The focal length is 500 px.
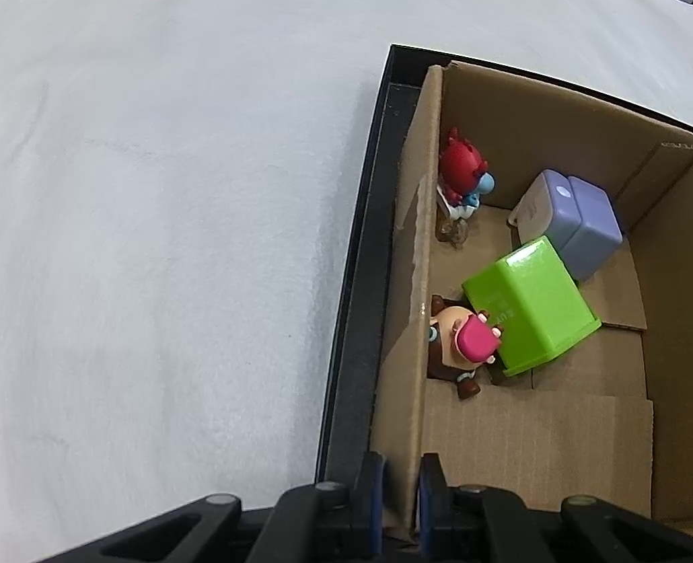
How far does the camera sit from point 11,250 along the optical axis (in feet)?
0.893

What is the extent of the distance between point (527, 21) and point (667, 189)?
254 millimetres

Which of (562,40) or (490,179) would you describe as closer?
(490,179)

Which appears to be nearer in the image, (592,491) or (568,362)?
(592,491)

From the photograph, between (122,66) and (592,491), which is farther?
(122,66)

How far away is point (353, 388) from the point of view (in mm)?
235

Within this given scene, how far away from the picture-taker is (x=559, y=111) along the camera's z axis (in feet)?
0.712

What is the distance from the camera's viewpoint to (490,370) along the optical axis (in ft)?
0.764

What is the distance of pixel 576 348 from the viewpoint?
0.795 feet

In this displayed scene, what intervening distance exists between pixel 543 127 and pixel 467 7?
0.818 feet

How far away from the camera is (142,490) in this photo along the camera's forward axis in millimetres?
215

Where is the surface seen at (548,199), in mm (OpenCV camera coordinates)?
(98, -43, 234)

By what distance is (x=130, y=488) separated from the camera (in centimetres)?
21.5

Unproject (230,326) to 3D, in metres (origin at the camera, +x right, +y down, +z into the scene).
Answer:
(-0.060, 0.022, 0.255)

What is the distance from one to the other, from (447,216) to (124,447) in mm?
198

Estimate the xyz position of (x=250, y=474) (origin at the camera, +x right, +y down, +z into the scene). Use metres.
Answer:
(-0.047, 0.089, 0.223)

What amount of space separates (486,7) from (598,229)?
29.2 centimetres

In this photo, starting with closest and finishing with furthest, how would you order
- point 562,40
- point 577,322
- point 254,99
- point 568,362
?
point 577,322, point 568,362, point 254,99, point 562,40

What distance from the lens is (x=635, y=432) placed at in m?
0.219

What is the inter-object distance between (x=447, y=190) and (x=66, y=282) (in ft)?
0.714

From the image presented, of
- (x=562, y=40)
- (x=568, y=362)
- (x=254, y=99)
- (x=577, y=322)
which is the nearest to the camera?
(x=577, y=322)

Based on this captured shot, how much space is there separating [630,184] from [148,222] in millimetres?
272

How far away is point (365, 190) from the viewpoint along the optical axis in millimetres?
274
